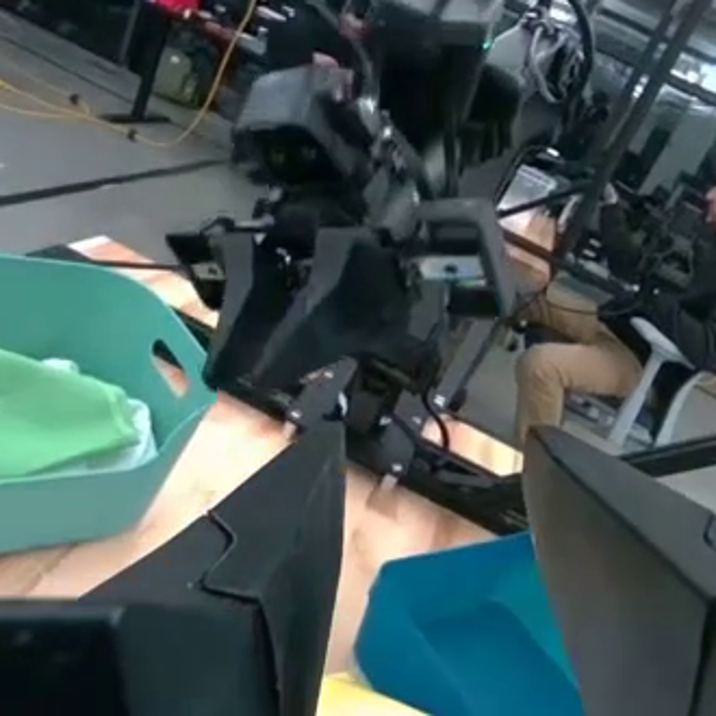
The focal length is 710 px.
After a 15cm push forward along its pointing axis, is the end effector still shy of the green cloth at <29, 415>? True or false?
true
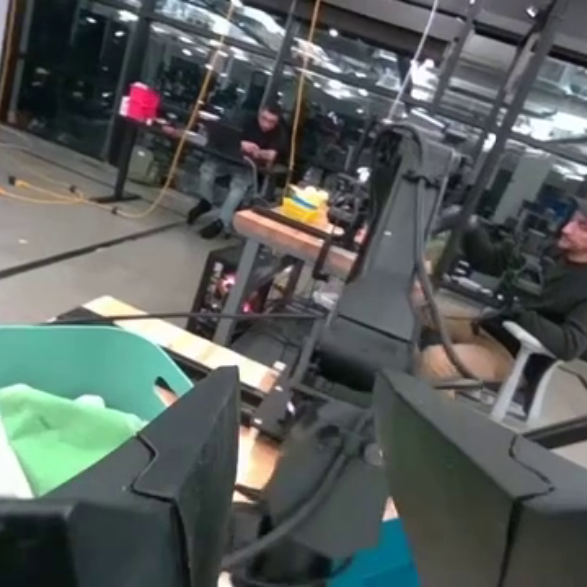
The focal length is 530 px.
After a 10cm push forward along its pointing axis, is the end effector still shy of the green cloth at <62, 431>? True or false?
true
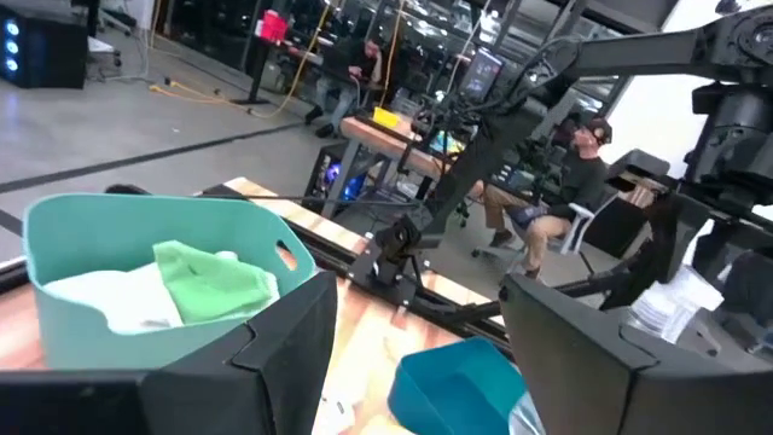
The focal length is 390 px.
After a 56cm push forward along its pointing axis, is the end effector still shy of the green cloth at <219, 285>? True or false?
false
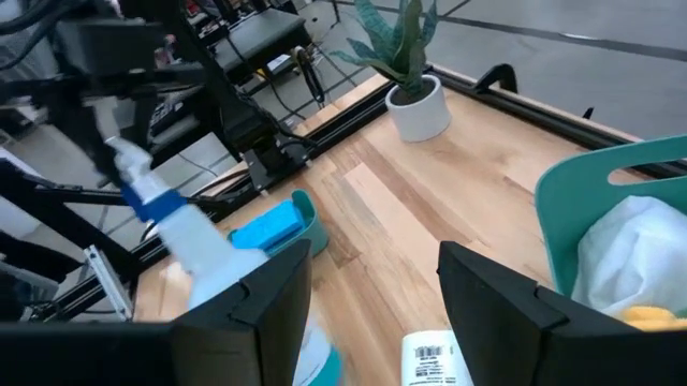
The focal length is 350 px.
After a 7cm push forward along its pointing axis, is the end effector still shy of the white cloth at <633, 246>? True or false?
true
